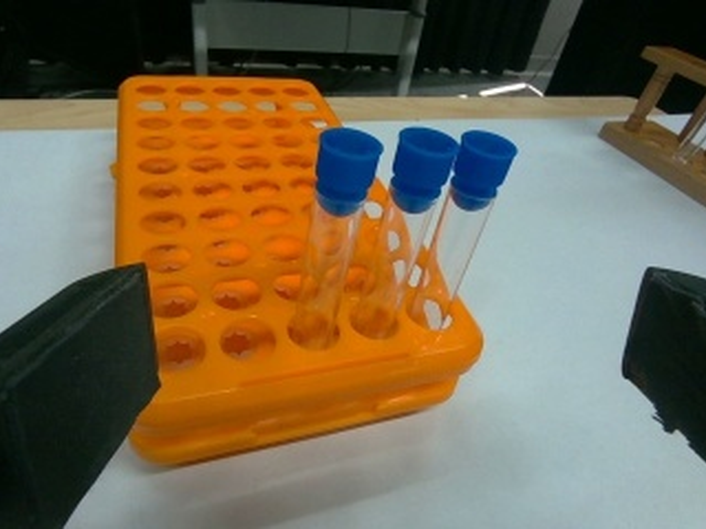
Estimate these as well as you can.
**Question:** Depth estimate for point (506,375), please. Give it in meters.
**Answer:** 0.226

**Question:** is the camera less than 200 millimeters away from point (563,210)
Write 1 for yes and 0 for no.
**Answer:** 0

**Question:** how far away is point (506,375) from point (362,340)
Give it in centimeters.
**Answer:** 9.6

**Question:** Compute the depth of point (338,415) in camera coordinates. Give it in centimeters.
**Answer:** 17.4

